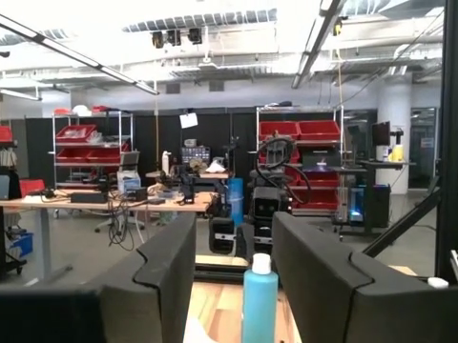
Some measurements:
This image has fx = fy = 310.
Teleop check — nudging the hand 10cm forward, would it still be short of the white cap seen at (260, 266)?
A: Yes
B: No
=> A
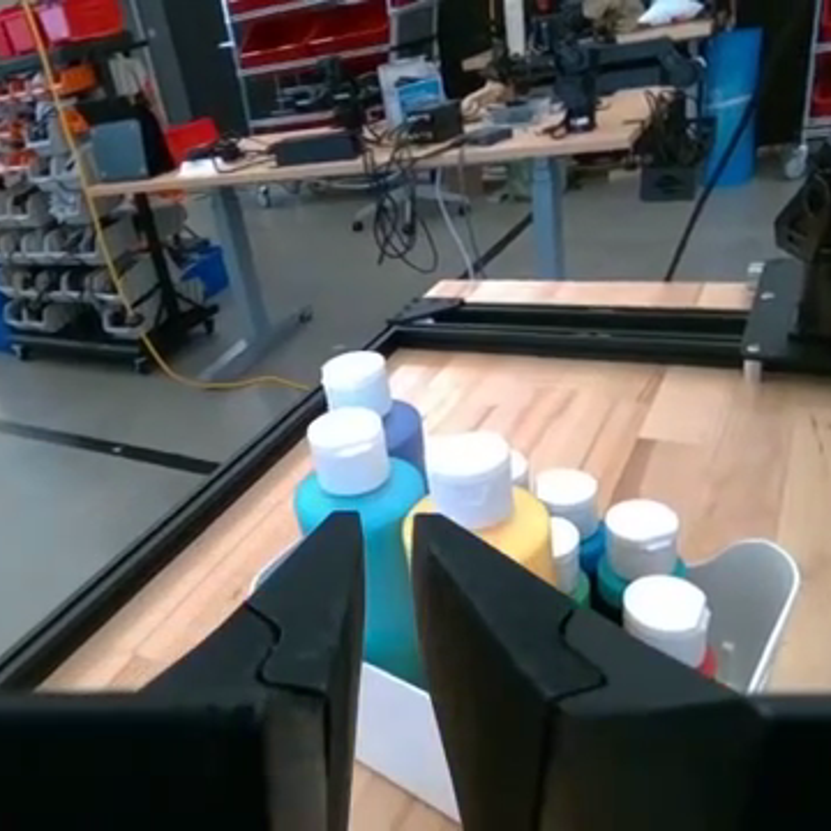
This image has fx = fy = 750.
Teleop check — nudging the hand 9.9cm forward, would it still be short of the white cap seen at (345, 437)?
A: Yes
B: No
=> A
